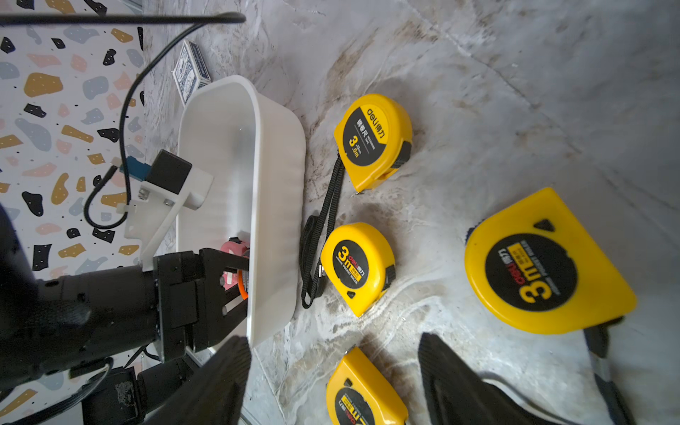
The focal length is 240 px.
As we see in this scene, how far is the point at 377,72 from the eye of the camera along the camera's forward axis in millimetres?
190

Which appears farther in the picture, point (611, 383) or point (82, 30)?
point (82, 30)

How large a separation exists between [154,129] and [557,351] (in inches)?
27.94

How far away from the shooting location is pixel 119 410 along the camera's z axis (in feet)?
1.19

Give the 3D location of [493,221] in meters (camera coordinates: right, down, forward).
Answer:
(0.083, 0.005, 0.124)

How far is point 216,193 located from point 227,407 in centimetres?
28.4

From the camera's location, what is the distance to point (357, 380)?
17.9cm

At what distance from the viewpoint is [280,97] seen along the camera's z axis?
265mm

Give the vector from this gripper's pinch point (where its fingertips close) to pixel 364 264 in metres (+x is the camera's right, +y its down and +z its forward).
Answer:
(0.021, -0.015, 0.075)

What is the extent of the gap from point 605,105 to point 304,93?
21.6 centimetres

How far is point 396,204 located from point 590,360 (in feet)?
0.42

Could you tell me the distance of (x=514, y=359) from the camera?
0.14 m

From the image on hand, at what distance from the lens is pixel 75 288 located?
5.90 inches

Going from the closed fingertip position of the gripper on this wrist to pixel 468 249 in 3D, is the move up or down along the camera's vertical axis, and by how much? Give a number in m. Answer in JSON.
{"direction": "up", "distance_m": 0.031}

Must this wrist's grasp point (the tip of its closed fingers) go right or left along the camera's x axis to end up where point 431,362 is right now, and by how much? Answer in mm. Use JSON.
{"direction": "right", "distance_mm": 34}

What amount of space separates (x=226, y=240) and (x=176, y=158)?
0.16 metres

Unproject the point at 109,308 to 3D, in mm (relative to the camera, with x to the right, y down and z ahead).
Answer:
(-147, 59, 155)

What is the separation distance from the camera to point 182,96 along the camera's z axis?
387 mm

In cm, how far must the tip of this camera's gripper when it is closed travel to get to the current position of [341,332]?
13.6

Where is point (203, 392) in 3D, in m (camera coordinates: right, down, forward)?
(-0.036, 0.046, 0.065)

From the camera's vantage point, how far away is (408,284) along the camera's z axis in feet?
0.59

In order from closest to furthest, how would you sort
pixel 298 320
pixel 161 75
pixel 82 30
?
pixel 298 320, pixel 161 75, pixel 82 30

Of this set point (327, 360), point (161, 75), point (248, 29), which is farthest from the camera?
point (161, 75)

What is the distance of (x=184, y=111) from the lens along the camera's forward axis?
0.877ft

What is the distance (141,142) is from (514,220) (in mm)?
810

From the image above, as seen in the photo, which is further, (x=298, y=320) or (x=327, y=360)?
(x=298, y=320)
